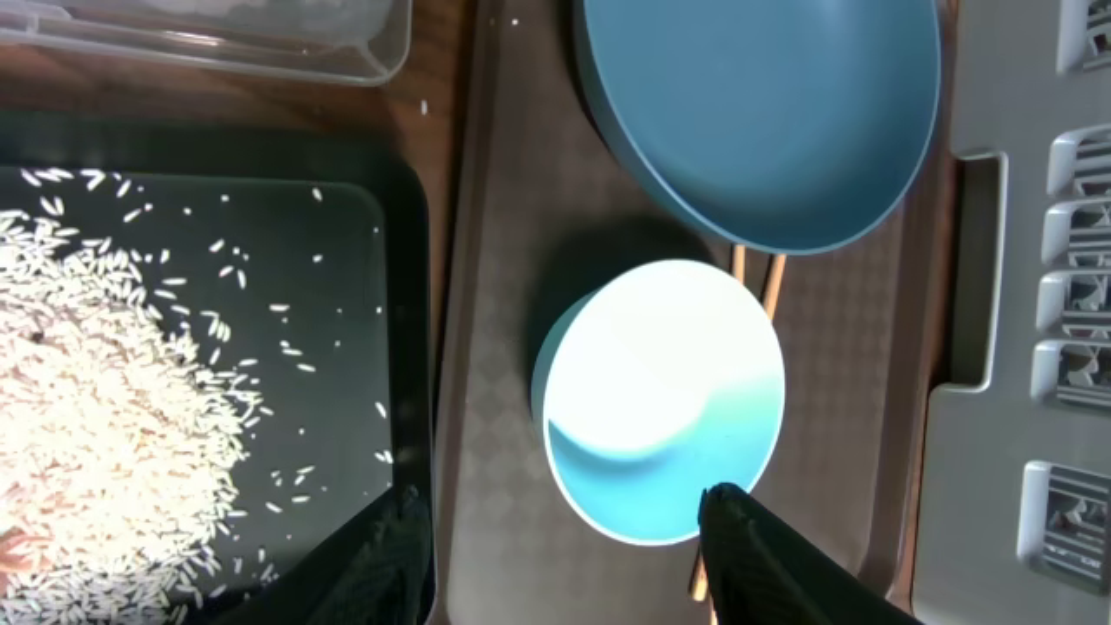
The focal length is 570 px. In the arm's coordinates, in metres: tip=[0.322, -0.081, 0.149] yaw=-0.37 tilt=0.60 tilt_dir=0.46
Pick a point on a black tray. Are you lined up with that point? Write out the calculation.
Black tray: at (186, 162)
Where the gripper would land, going straight down: (407, 386)
Error right in the image ~ -0.077 m
Error up in the image ~ 0.084 m
Image right, in the arm's axes = (cos(yaw), sin(yaw)) = (cos(-0.37), sin(-0.37)) = (0.932, -0.362)
Image up, in the arm's axes = (-sin(yaw), cos(yaw)) = (0.362, 0.932)
Move = error right * image right + error up * image up = -0.077 * (0.932, -0.362) + 0.084 * (0.362, 0.932) = (-0.041, 0.106) m
Target = tip + move = (0.322, -0.081) + (-0.041, 0.106) = (0.281, 0.025) m
Length of the move = sqrt((-0.041)**2 + 0.106**2) = 0.114 m
Lined up (within 0.02 m)? 0.114 >= 0.02, so no
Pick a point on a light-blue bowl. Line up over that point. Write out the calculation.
Light-blue bowl: at (657, 379)
Where the gripper would land, going straight down: (407, 386)
Error right in the image ~ 0.124 m
Error up in the image ~ -0.004 m
Image right, in the arm's axes = (cos(yaw), sin(yaw)) = (cos(-0.37), sin(-0.37)) = (0.932, -0.362)
Image up, in the arm's axes = (-sin(yaw), cos(yaw)) = (0.362, 0.932)
Move = error right * image right + error up * image up = 0.124 * (0.932, -0.362) + (-0.004) * (0.362, 0.932) = (0.114, -0.049) m
Target = tip + move = (0.322, -0.081) + (0.114, -0.049) = (0.436, -0.130) m
Length of the move = sqrt(0.114**2 + (-0.049)**2) = 0.124 m
Lined up before the move (within 0.02 m)? 0.124 >= 0.02, so no
